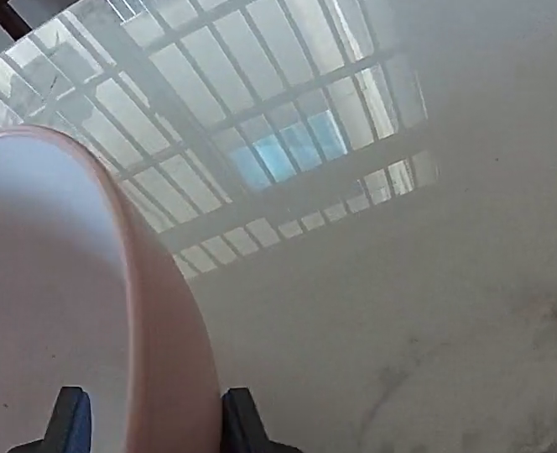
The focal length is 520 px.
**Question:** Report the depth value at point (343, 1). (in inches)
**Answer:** Depth: 9.1in.

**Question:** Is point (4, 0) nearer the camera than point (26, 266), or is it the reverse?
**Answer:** The closer one is point (26, 266).

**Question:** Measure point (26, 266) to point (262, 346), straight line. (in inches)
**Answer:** Approximately 3.1in.

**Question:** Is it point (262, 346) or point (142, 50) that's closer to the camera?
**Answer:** point (262, 346)

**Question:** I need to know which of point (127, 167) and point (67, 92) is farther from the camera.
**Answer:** I think point (67, 92).

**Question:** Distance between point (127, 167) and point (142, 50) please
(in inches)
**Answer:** Approximately 3.4in.

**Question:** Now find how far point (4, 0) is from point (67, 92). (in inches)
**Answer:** Around 28.0in, point to point.

